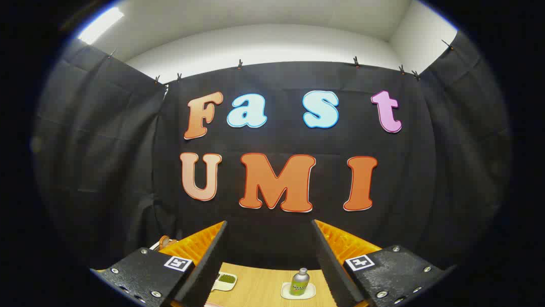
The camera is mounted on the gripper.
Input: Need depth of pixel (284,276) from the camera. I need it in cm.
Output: 57.1 centimeters.
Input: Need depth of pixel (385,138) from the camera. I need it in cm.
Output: 72.7 centimeters.
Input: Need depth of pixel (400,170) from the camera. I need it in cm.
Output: 67.4 centimeters.
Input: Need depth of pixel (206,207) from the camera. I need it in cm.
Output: 85.6 centimeters.
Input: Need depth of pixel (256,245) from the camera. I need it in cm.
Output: 73.8 centimeters.
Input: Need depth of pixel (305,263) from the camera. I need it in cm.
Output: 66.2 centimeters.
